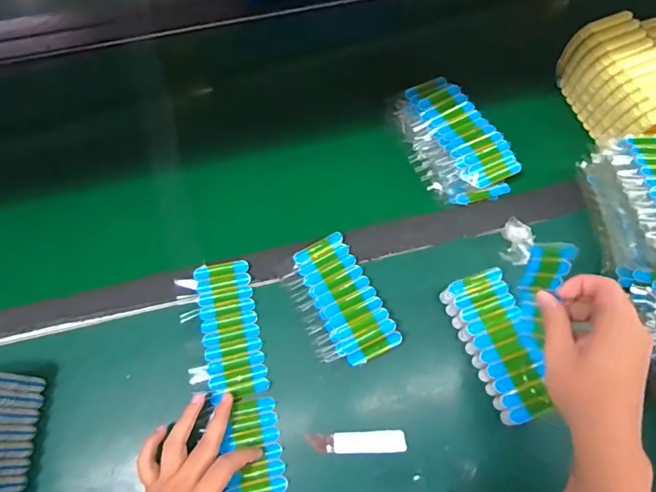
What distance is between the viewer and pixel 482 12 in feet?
3.329

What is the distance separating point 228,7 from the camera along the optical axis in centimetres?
103.8

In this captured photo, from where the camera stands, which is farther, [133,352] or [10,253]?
[10,253]

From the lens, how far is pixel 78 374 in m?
0.486

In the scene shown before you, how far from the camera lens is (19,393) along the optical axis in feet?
1.470

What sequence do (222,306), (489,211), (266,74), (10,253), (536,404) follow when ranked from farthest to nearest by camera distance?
(266,74)
(10,253)
(489,211)
(222,306)
(536,404)

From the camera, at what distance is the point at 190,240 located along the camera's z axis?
0.545 m

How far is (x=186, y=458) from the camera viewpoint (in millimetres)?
429

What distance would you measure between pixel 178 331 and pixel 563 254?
399mm

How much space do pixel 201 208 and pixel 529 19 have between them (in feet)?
2.955

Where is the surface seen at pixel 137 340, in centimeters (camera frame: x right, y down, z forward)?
(-21.1, 10.5, 49.7)

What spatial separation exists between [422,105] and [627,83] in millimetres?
246

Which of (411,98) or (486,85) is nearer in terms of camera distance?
(411,98)

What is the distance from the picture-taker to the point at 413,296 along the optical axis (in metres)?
0.527

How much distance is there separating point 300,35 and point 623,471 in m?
0.870

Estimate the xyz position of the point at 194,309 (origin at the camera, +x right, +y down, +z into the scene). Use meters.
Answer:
(-0.153, 0.073, 0.513)

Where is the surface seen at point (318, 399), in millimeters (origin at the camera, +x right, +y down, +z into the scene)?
(-10, 165, 483)

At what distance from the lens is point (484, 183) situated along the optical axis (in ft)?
1.822

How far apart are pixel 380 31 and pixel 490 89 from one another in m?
0.312

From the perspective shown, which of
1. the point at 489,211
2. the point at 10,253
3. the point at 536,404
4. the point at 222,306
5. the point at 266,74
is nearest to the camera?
the point at 536,404

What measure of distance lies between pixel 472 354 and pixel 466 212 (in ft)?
0.600

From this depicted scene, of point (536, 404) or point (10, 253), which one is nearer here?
point (536, 404)

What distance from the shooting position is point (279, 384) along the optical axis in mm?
485
